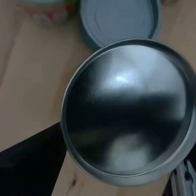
The silver-topped can near (132, 109) width? Measure in metres. No need to be exact.
0.06
depth from camera for the silver-topped can near (132, 109)
Measure in metres. No need to be exact.
0.08
